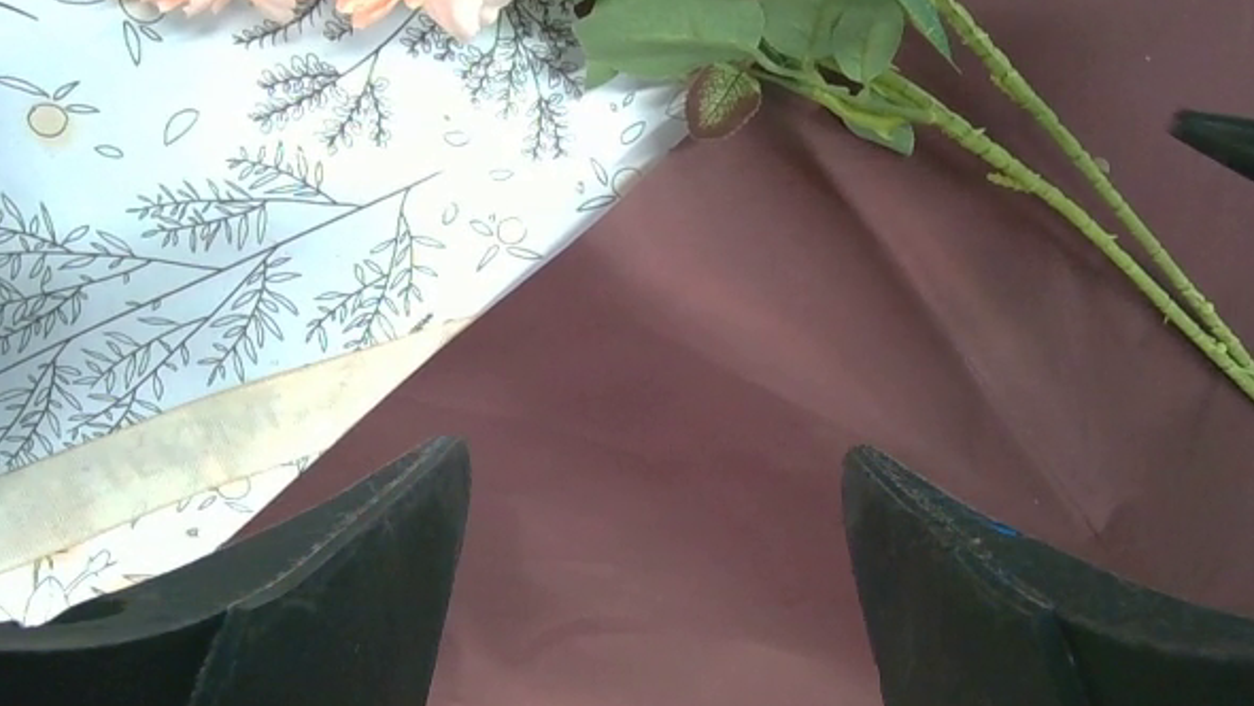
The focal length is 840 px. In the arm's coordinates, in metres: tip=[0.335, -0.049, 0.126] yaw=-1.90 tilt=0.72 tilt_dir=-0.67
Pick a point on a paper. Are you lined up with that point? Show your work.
Paper: pixel (698, 545)
Going straight down, the gripper lands at: (556, 350)
Offset right in the picture ≈ 0.046 m
Offset up in the picture ≈ -0.068 m
Picture right, in the arm's axes = (cos(yaw), sin(yaw)) = (cos(-1.90), sin(-1.90)) = (-0.323, -0.946)
Picture up, in the arm's axes = (-sin(yaw), cos(yaw)) = (0.946, -0.323)
Move = offset right × picture right + offset up × picture up = 0.046 × (-0.323, -0.946) + (-0.068) × (0.946, -0.323) = (-0.079, -0.022) m
New position = tip + move = (0.335, -0.049) + (-0.079, -0.022) = (0.256, -0.071) m
Length of the move = √((-0.079)² + (-0.022)²) = 0.082 m
Lined up (within 0.02 m)? 0.082 ≥ 0.02, so no
